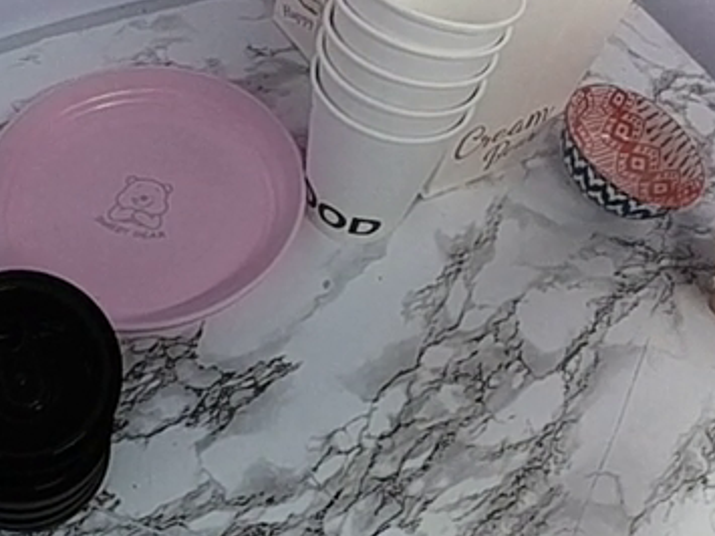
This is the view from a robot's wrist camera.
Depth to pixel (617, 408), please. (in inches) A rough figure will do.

It's about 16 inches away.

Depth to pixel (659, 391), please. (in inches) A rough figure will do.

It's about 16 inches away.

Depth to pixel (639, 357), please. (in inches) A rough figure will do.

It's about 17 inches away.

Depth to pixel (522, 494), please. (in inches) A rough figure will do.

It's about 14 inches away.

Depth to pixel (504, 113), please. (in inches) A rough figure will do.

It's about 16 inches away.

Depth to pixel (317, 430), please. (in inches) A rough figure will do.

It's about 14 inches away.

